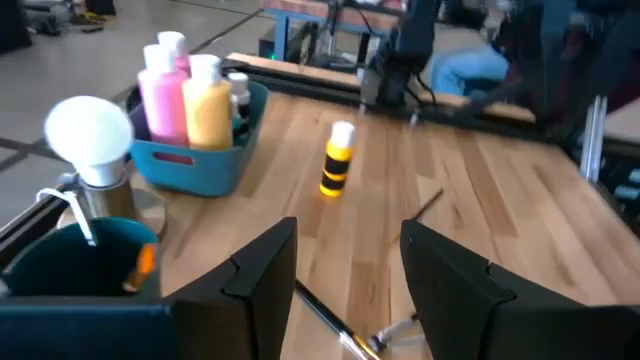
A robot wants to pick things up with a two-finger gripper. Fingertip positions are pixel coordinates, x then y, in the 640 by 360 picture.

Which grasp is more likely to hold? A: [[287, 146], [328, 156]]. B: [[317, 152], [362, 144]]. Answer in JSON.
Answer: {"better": "B", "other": "misses"}

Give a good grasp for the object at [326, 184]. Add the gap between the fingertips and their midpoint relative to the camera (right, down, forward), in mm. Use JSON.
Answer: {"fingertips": [[319, 144], [360, 153]], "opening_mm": 53, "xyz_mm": [23, -42, 408]}

